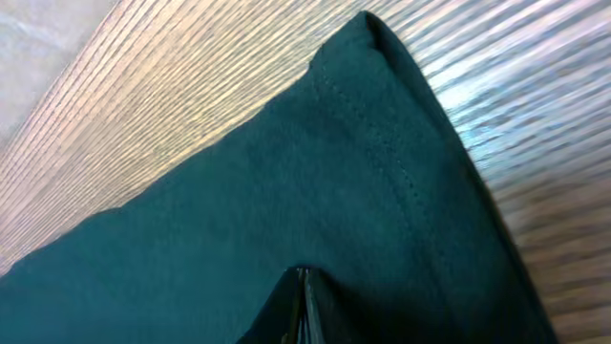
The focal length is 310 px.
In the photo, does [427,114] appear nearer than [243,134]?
Yes

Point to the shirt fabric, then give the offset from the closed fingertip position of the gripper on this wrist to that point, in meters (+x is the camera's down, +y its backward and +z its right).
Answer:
(285, 172), offset (-0.034, -0.018, -0.006)

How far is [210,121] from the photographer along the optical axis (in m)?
0.14

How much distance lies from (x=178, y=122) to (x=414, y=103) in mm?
109

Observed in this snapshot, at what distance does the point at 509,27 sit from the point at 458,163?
1.54 inches

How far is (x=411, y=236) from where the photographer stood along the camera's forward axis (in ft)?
0.30

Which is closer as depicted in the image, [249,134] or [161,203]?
[249,134]

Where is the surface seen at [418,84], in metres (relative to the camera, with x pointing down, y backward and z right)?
(-0.026, -0.093, 0.035)

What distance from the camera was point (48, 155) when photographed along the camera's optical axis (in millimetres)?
219

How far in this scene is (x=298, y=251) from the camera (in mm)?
111

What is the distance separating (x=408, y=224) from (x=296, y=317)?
4.4 centimetres

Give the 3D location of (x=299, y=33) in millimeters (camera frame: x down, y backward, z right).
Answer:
(-52, -118, -1)

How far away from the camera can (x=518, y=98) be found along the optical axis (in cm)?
8.0

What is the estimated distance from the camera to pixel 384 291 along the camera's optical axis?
9.5 centimetres

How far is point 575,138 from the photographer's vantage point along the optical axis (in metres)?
0.07

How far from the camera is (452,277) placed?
8.6cm

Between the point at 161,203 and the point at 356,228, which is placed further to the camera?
the point at 161,203

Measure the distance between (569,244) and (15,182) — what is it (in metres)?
0.34
